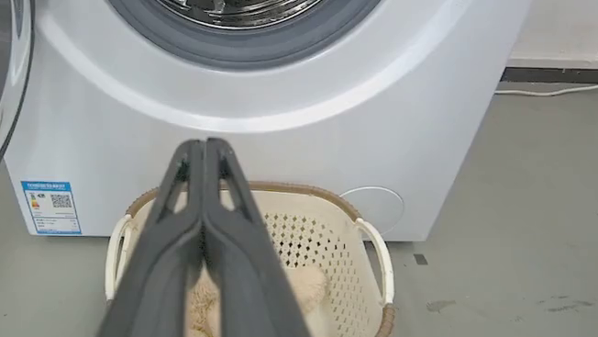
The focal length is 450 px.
Any idea how far point x=373, y=197 is from the white washing machine at pixel x=276, y=110? About 198 mm
How far from the camera would you say point x=429, y=269 is? About 746 mm
How far does the camera sit from point x=46, y=14? About 430 mm
Tell me the distance between the camera and the white washing machine at pixel x=276, y=110. About 558 mm
